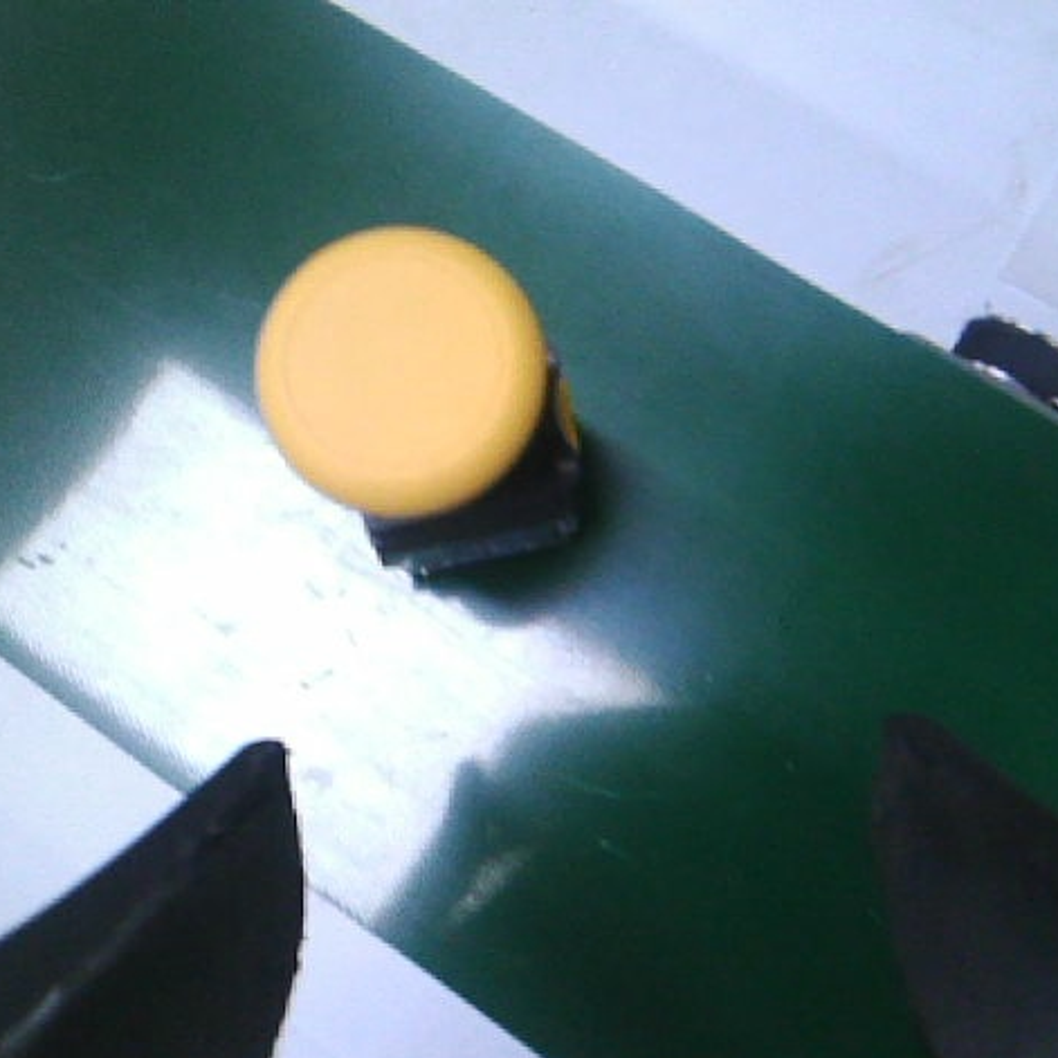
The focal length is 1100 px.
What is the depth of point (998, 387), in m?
0.21
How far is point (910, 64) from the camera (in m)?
0.30
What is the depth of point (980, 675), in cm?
20.2
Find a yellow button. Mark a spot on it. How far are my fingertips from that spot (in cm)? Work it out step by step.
Where the fingertips would meet: at (604, 816), depth ≈ 11.7 cm
Yellow button: at (400, 371), depth ≈ 14.1 cm
Forward = object depth - fingertip depth = 14.1 - 11.7 = 2.4 cm
Right of the fingertips ≈ -2.5 cm
Down from the fingertips ≈ -5.0 cm
Straight-line distance = √(forward² + right² + down²) = √(2.4² + (-2.5)² + (-5.0)²) = 6.1 cm
